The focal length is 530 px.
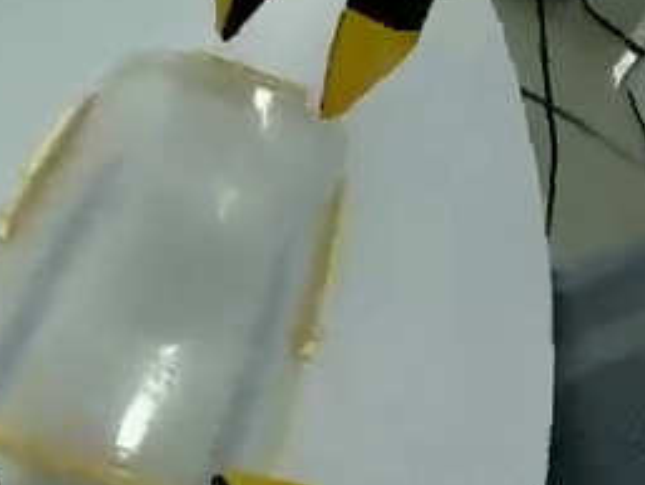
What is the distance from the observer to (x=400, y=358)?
265 millimetres

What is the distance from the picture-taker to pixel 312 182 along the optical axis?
30.2cm

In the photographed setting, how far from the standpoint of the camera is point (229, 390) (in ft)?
0.737

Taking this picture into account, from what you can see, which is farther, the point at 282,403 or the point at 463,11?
the point at 463,11

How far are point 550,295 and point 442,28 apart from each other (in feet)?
0.846

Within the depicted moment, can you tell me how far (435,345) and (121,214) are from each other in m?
0.176

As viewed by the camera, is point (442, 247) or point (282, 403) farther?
point (442, 247)

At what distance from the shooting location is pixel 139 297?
231mm

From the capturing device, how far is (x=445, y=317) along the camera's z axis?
28.8 centimetres

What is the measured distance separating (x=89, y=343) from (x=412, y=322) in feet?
0.533

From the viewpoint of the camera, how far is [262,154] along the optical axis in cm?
30.0

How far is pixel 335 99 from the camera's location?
0.646ft

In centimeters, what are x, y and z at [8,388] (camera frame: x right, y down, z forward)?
(-12.6, 6.3, 18.7)

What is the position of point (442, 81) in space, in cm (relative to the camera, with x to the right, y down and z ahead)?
(10.3, -12.3, 40.8)

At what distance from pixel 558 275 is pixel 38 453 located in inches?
13.02

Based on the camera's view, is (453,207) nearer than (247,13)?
No

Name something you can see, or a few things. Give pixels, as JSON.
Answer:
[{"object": "clear plastic container", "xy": [144, 280]}]

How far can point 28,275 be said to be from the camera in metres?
0.215
